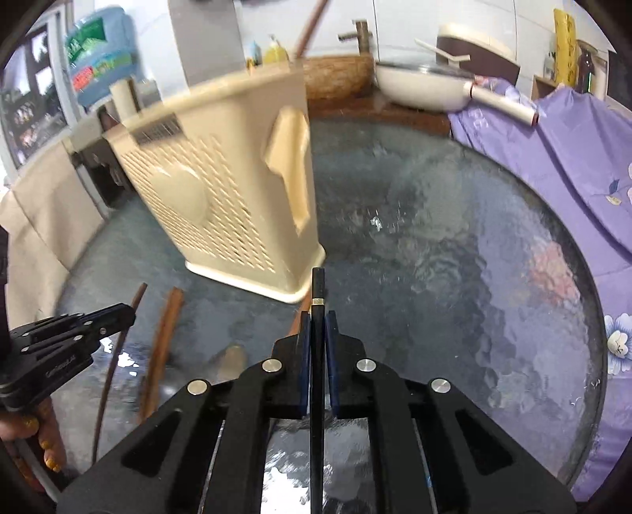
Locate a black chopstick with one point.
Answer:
(318, 285)

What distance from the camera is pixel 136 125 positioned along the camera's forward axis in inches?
3.58

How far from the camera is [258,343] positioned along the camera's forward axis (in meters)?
0.168

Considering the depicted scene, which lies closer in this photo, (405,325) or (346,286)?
(405,325)

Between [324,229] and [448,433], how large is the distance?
0.700ft

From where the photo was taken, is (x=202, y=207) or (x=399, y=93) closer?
(x=202, y=207)

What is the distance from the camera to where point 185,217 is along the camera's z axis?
14.5 centimetres

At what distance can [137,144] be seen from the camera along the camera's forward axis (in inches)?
4.05

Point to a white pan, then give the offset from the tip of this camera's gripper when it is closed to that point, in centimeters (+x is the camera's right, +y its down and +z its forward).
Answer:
(427, 85), offset (25.4, -42.4, 28.4)

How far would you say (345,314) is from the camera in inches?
6.94

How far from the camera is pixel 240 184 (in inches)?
4.13

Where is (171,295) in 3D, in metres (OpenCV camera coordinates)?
(-0.142, 0.040, 0.207)

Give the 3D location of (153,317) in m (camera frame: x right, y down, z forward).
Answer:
(-0.159, 0.061, 0.193)

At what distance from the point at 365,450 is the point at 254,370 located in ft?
0.324

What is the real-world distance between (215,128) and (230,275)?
0.134m

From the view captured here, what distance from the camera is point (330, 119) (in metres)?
0.496

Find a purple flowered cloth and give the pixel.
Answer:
[573, 158]

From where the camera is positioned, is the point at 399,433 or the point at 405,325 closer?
the point at 399,433

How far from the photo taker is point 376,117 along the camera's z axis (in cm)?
49.0

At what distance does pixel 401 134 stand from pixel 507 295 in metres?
0.358
